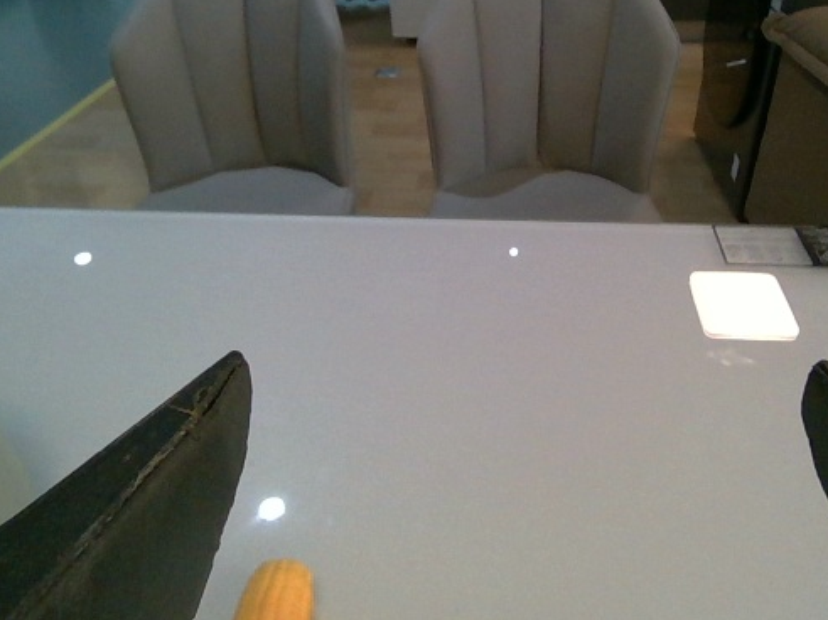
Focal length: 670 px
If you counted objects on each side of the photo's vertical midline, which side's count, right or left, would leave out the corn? Right.
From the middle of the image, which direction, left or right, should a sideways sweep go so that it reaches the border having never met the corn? Right.
